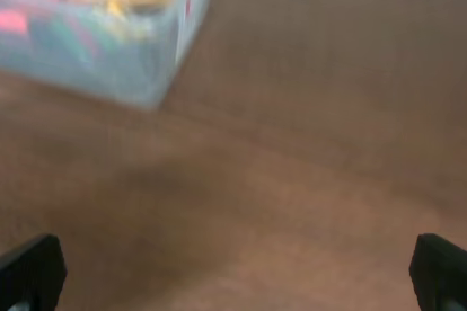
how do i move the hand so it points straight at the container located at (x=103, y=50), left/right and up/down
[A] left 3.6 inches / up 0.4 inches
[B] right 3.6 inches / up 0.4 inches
A

